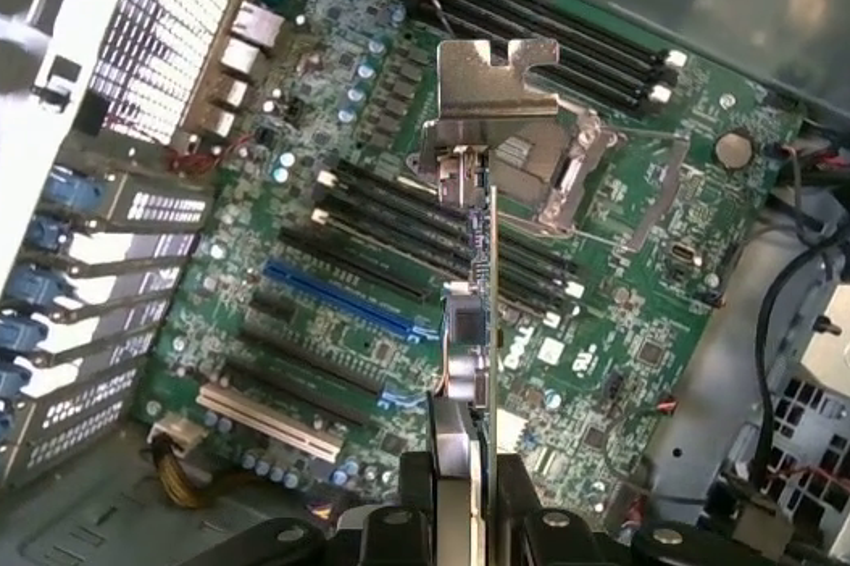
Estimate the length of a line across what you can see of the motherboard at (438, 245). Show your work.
Real size ≈ 28.6 cm
Edge pixels: (228, 154), (691, 356)
Apparent size = sqrt((691 - 228)^2 + (356 - 154)^2) = 505 px
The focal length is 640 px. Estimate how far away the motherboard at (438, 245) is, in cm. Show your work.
Depth = focal length * real size / apparent size = 640 * 28.6 / 505 = 36.2 cm
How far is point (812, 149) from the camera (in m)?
0.358
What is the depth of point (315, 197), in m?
0.342
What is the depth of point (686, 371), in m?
0.372
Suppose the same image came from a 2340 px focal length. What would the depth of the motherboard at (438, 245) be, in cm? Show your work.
Depth = focal length * real size / apparent size = 2340 * 28.6 / 505 = 132.5 cm
